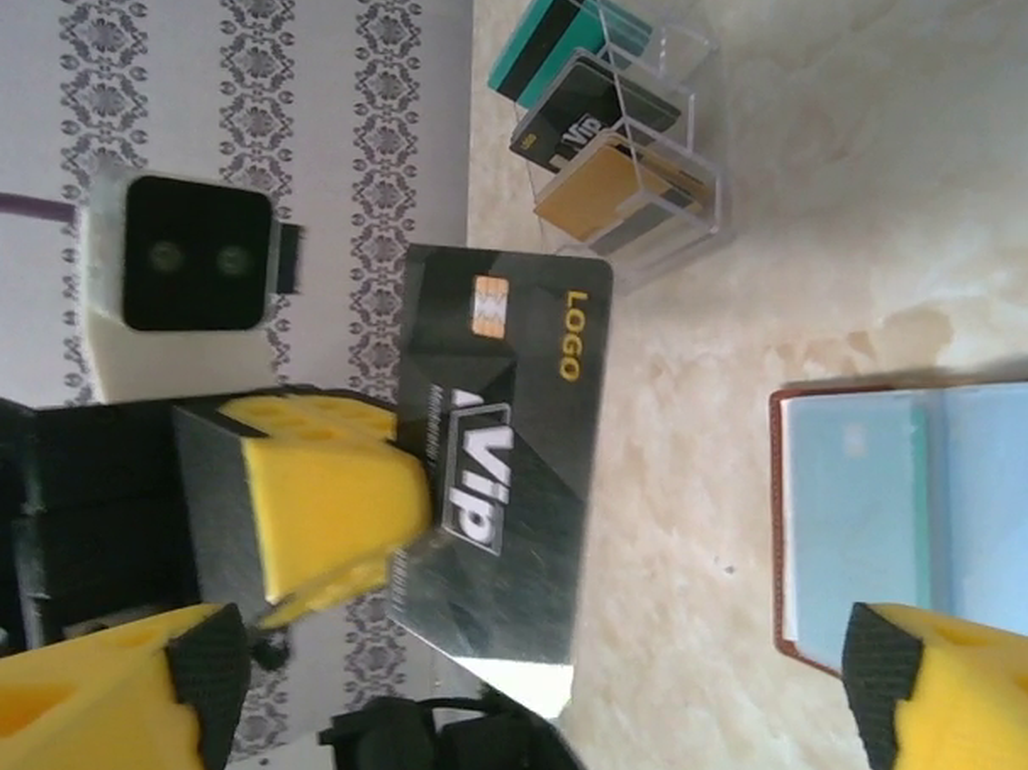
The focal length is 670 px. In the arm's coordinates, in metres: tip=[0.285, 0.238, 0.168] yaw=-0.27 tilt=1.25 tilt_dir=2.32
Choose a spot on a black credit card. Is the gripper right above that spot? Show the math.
Black credit card: at (501, 463)
Spot straight below the gripper: right of the image
Offset right in the image ≈ -0.033 m
Offset up in the image ≈ 0.022 m
Image right, in the arm's axes = (cos(yaw), sin(yaw)) = (cos(-0.27), sin(-0.27)) = (0.964, -0.267)
Image up, in the arm's axes = (-sin(yaw), cos(yaw)) = (0.267, 0.964)
Move = offset right × image right + offset up × image up = -0.033 × (0.964, -0.267) + 0.022 × (0.267, 0.964) = (-0.026, 0.030) m
Goal = tip + move = (0.285, 0.238) + (-0.026, 0.030) = (0.259, 0.268) m
Length of the move = √((-0.026)² + 0.030²) = 0.040 m
Lined up (within 0.02 m)? 0.040 ≥ 0.02, so no
